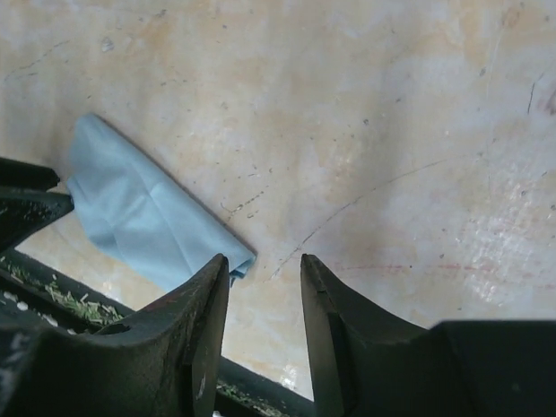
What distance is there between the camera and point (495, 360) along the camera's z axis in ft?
0.106

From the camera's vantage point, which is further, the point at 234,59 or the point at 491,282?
the point at 234,59

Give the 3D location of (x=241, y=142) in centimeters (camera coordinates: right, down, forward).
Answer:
(-2.0, -3.6, 19.1)

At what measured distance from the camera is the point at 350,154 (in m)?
0.172

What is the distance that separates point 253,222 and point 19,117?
0.195m

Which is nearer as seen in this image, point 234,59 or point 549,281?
point 549,281

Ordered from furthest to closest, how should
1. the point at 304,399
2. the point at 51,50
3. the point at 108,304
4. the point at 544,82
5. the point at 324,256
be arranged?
the point at 108,304 → the point at 51,50 → the point at 304,399 → the point at 324,256 → the point at 544,82

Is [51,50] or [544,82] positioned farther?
[51,50]

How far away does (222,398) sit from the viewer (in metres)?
0.238

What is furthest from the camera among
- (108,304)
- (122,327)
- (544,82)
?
(108,304)

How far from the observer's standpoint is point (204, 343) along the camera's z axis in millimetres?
88

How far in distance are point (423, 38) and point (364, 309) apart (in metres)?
0.126

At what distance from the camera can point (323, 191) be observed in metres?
0.179

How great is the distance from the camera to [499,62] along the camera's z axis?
145 mm

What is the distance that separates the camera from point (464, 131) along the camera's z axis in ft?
0.502

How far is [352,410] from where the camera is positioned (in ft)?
0.220

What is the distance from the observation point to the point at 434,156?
15.9 cm

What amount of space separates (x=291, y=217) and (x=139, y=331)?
12.4 centimetres

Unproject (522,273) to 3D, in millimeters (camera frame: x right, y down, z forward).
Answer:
(107, 29, 153)

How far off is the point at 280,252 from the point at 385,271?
0.183 ft

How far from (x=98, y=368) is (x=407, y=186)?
0.151m

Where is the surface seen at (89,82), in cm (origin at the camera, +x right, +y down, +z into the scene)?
(-12.1, -8.0, 22.2)

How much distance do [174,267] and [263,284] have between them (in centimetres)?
5.4
